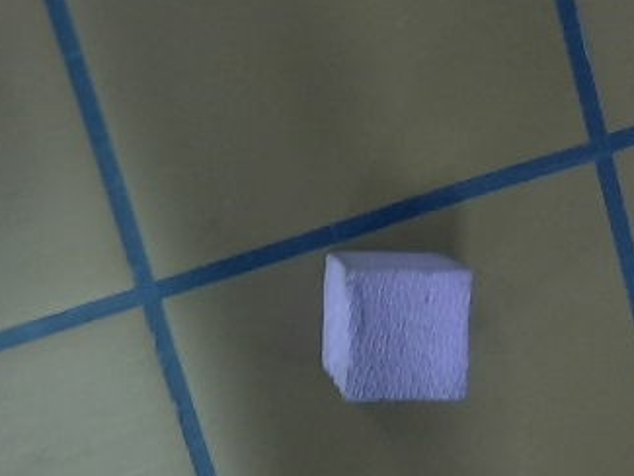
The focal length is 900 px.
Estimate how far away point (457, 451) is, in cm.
47.1
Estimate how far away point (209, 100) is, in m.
0.443
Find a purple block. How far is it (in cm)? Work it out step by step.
Location: (396, 305)
Endpoints: (325, 325), (467, 329)
Span in pixels = √((467 - 325)² + (329 - 325)²) = 142 px
Actual span ≈ 6.8 cm
Depth = focal length · actual span / span in pixels = 900 · 6.8 / 142 = 43.1 cm
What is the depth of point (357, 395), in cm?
39.7
